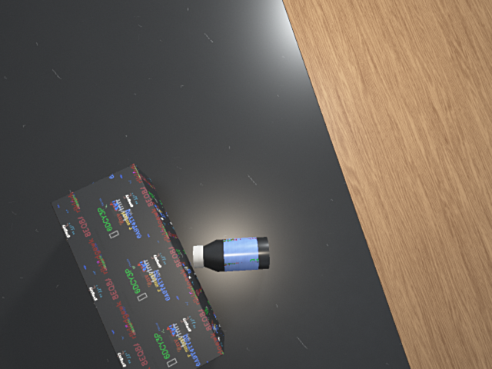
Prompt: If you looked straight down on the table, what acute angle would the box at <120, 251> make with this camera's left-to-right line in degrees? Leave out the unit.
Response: 63

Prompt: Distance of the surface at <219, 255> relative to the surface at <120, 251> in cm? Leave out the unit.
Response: 13

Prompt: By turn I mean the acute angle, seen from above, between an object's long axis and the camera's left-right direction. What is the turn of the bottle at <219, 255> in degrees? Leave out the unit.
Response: 3

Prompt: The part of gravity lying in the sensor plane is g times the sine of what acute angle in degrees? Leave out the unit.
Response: 11

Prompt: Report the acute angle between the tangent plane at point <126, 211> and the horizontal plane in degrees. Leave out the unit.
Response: 0

